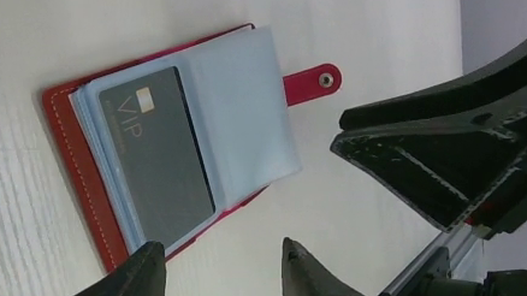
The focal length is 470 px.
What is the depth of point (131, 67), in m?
0.227
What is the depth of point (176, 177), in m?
0.249
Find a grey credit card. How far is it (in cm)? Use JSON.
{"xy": [144, 110], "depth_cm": 23.2}
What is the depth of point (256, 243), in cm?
32.0
